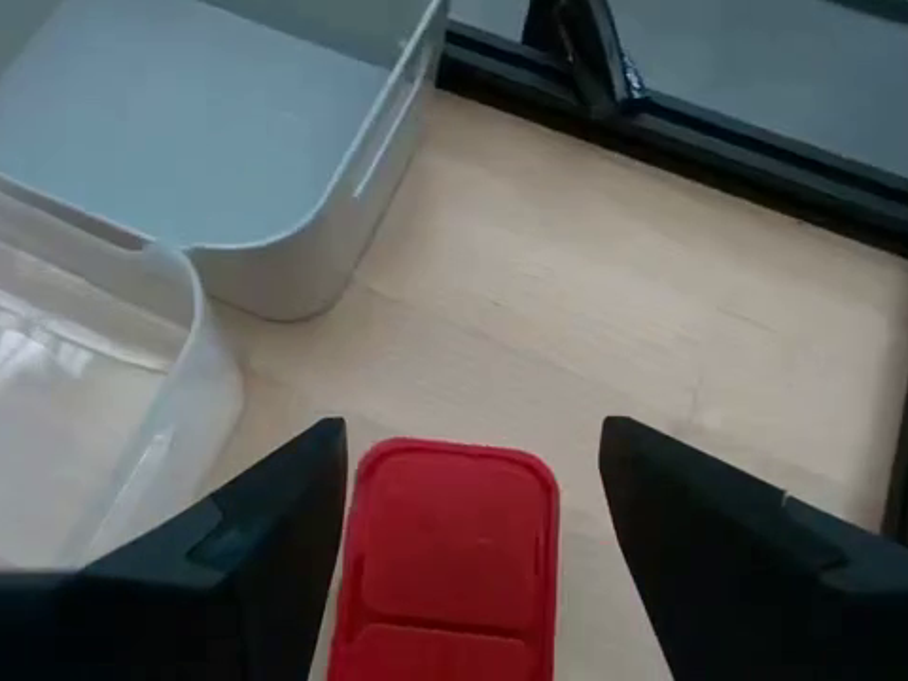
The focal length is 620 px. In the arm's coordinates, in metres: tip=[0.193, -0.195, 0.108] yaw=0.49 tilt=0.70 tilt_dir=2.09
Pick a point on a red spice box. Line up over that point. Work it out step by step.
Red spice box: pixel (447, 549)
Where the gripper would land: (463, 473)
Offset right in the picture ≈ -0.004 m
Offset up in the picture ≈ -0.017 m
Picture right, in the arm's axes = (cos(yaw), sin(yaw)) = (cos(0.49), sin(0.49)) = (0.882, 0.471)
Picture up, in the arm's axes = (-sin(yaw), cos(yaw)) = (-0.471, 0.882)
Move = offset right × picture right + offset up × picture up = -0.004 × (0.882, 0.471) + (-0.017) × (-0.471, 0.882) = (0.004, -0.017) m
Target = tip + move = (0.193, -0.195) + (0.004, -0.017) = (0.197, -0.212) m
Distance to move = √(0.004² + (-0.017)²) = 0.017 m
Already lined up (within 0.02 m)? 0.017 < 0.02, so yes
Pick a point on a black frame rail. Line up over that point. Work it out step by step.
Black frame rail: pixel (759, 180)
Where the gripper would land: (463, 473)
Offset right in the picture ≈ 0.124 m
Offset up in the picture ≈ 0.123 m
Picture right, in the arm's axes = (cos(yaw), sin(yaw)) = (cos(0.49), sin(0.49)) = (0.882, 0.471)
Picture up, in the arm's axes = (-sin(yaw), cos(yaw)) = (-0.471, 0.882)
Move = offset right × picture right + offset up × picture up = 0.124 × (0.882, 0.471) + 0.123 × (-0.471, 0.882) = (0.051, 0.167) m
Target = tip + move = (0.193, -0.195) + (0.051, 0.167) = (0.244, -0.028) m
Distance to move = √(0.051² + 0.167²) = 0.175 m
Already lined up (within 0.02 m)? 0.175 ≥ 0.02, so no
